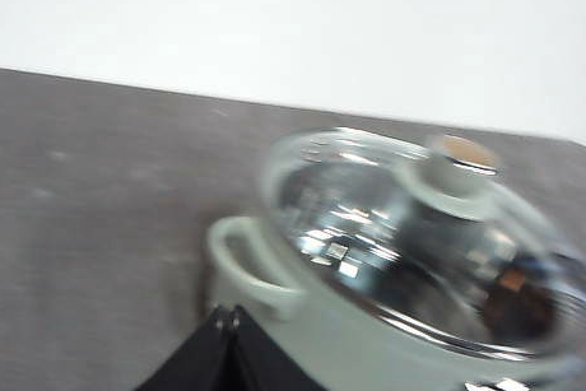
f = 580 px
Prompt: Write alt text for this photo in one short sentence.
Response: A blurry close-up of a pale pot with a clear lid on a dark grey surface.

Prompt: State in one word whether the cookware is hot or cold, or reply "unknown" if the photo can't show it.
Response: Unknown

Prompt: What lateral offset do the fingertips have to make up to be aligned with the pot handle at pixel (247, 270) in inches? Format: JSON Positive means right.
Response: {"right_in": 0.4}

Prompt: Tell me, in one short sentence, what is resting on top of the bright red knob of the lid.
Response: The lid's knob isn't bright red but pale with a brown top, and nothing is resting on it.

